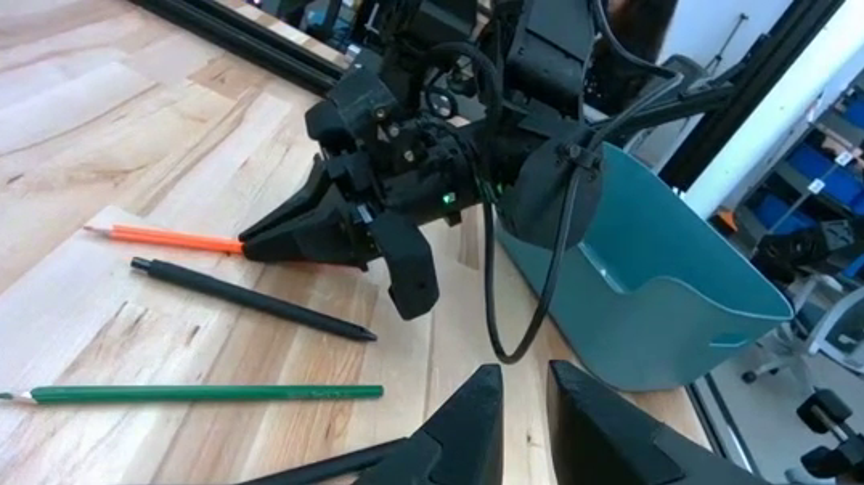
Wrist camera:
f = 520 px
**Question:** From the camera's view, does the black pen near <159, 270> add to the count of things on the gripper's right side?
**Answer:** no

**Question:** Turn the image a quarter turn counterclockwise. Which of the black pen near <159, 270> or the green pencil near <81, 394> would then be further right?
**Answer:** the green pencil

